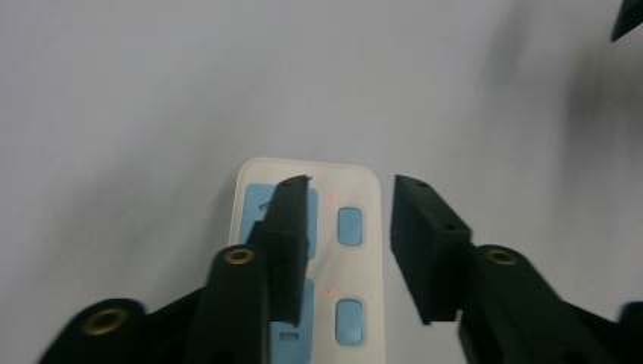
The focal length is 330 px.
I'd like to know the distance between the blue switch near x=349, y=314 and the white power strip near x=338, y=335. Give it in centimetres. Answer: 1 cm
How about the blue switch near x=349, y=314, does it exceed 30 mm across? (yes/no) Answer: No
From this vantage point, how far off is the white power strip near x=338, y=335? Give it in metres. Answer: 0.14 m
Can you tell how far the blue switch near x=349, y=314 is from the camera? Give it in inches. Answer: 6 in
